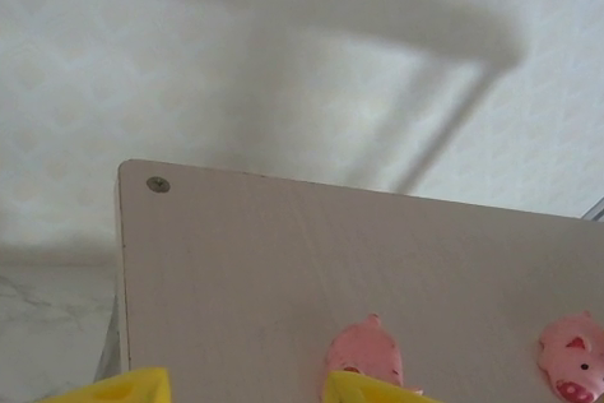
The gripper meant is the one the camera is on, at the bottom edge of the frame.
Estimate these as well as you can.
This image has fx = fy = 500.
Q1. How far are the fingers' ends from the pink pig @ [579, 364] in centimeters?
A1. 21.8 centimetres.

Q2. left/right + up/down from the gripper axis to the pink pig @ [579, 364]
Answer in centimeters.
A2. 15.9 centimetres to the right and 9.7 centimetres down.

